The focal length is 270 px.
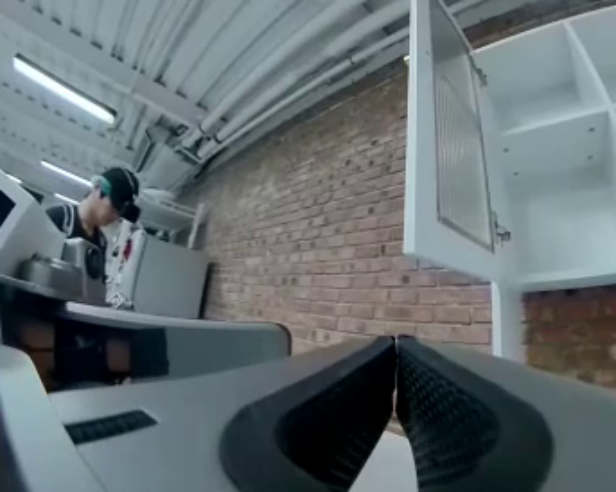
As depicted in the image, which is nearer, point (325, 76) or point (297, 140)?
point (325, 76)

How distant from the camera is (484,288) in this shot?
69.0 centimetres

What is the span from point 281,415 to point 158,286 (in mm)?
2131

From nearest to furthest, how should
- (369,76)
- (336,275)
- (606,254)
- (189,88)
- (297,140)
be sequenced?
(606,254) → (336,275) → (369,76) → (297,140) → (189,88)

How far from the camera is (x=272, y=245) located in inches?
64.35

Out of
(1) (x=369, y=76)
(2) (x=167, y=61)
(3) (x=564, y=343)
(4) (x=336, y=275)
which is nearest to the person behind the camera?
(3) (x=564, y=343)

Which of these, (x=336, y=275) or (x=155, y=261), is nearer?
(x=336, y=275)

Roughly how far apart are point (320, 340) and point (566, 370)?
905mm

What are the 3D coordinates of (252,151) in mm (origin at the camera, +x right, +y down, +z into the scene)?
(-505, -790, 2324)

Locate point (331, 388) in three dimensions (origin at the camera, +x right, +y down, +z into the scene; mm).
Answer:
(5, 45, 84)

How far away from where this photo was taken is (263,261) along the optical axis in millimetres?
1670

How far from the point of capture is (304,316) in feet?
4.195

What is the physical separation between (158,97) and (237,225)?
1.569 metres

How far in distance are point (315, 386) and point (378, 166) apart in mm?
1170

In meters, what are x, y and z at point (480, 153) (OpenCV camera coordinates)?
(0.314, -0.169, 0.412)

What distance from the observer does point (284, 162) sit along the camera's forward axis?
71.16 inches

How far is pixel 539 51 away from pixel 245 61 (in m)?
2.118

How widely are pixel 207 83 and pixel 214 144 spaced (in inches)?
21.98

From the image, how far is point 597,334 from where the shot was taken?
42.4 cm

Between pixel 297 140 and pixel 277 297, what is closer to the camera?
pixel 277 297

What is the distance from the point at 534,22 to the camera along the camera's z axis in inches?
25.23

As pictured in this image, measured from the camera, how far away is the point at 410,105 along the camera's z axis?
283mm

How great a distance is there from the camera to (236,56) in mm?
1903
